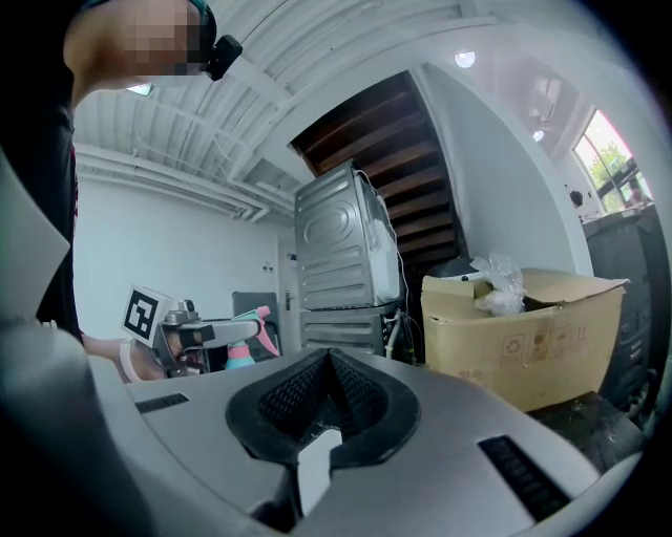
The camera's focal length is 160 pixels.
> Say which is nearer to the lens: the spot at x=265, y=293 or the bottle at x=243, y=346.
bottle at x=243, y=346
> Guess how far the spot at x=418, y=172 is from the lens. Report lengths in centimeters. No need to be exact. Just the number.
140
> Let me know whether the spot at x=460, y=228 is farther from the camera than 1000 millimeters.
Yes.
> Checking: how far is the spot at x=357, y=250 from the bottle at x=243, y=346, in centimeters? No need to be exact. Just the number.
63
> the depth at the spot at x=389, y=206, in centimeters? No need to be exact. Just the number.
179
